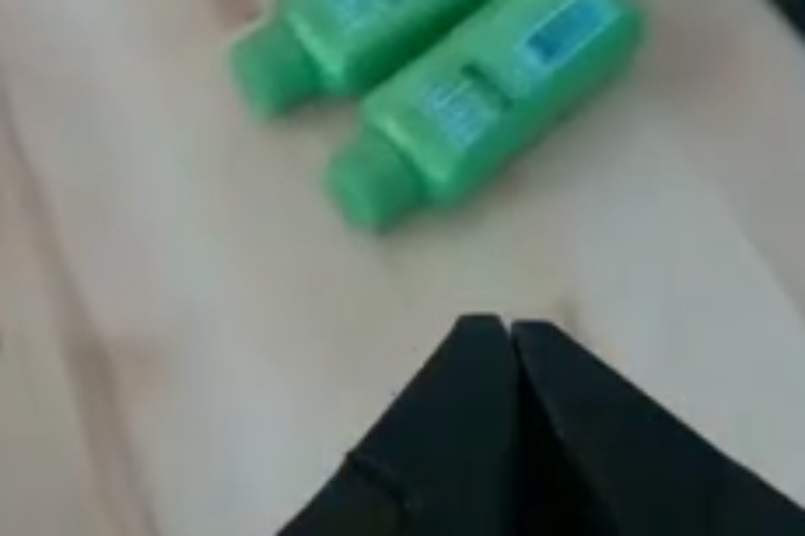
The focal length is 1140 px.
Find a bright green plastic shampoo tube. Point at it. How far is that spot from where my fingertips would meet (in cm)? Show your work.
Where the fingertips would meet: at (507, 396), depth ≈ 11.0 cm
Bright green plastic shampoo tube: at (540, 50), depth ≈ 31.2 cm
Ahead = object depth - fingertip depth = 31.2 - 11.0 = 20.2 cm
Right of the fingertips ≈ 2.8 cm
Down from the fingertips ≈ -5.9 cm
Straight-line distance = √(ahead² + right² + down²) = √(20.2² + 2.8² + (-5.9)²) = 21.2 cm
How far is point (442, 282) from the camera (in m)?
0.305
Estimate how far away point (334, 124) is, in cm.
33.6
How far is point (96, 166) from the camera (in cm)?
33.5
